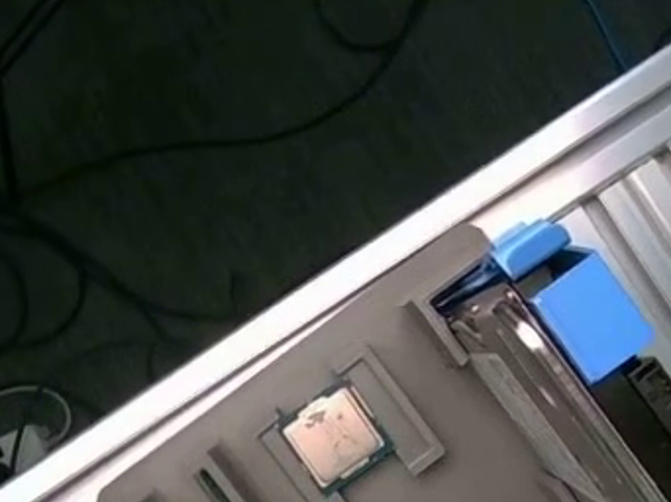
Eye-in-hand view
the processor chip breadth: 1.3 in.
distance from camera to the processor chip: 12.9 in.
